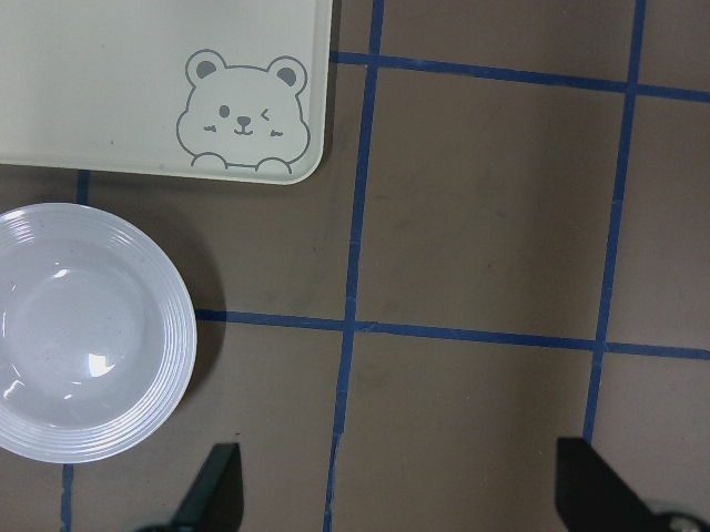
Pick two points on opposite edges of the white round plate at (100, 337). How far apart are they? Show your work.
Actual size ≈ 21.6 cm
Opposite edges: (98, 210), (98, 459)
Apparent size = 459 - 210 = 249 px
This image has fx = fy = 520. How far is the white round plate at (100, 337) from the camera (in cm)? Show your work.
Distance = focal length × actual size / apparent size = 520 × 21.6 / 249 = 45.1 cm
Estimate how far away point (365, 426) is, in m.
0.486
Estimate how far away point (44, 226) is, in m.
0.426
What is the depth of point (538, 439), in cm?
49.5
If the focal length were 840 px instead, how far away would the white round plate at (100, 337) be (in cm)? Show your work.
Distance = focal length × actual size / apparent size = 840 × 21.6 / 249 = 72.9 cm
